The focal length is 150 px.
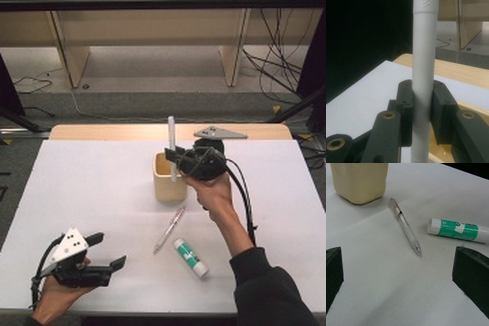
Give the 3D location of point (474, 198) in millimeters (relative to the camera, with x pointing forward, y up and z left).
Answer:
(383, 113, -161)

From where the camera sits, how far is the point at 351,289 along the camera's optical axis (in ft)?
0.49

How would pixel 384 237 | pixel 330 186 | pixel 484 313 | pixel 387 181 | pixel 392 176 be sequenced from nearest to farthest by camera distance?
pixel 484 313 → pixel 384 237 → pixel 330 186 → pixel 387 181 → pixel 392 176

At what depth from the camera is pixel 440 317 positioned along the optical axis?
15.2cm

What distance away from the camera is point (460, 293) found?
17.8 centimetres

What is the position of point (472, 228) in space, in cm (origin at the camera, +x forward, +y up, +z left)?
(23.5, 2.4, -9.6)

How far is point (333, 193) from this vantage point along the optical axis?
278 mm

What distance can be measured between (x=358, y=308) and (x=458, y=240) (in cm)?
18.3

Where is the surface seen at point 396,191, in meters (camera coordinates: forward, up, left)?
(0.336, 0.120, 0.026)

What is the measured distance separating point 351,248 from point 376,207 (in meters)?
0.11

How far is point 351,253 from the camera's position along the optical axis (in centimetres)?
18.2

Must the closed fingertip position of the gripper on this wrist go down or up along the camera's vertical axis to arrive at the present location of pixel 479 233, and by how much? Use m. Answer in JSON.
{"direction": "up", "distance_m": 0.022}

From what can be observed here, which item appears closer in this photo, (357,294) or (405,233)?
(357,294)

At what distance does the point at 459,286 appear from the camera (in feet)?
0.33

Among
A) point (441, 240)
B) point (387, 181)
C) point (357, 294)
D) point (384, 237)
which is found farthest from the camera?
point (387, 181)

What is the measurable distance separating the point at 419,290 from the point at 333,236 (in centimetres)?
13.8

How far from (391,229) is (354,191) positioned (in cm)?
9.1

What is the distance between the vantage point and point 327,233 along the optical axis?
19.7 centimetres

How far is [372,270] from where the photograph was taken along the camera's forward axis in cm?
17.2

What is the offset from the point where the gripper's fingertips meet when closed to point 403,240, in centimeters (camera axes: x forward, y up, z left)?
(10.9, 1.2, 0.0)

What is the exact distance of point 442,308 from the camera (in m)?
0.16

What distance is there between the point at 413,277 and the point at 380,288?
4.3 cm

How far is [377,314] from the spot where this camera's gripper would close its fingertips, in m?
0.07

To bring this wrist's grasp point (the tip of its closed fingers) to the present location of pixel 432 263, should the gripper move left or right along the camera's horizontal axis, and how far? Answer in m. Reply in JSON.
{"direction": "right", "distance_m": 0.038}

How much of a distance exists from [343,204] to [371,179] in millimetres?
70

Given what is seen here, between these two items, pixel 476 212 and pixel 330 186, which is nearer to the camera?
pixel 330 186
